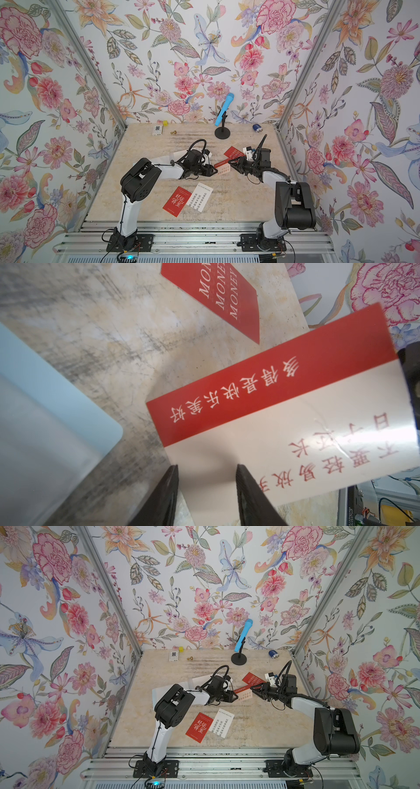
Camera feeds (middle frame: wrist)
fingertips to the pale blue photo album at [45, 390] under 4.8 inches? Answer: yes
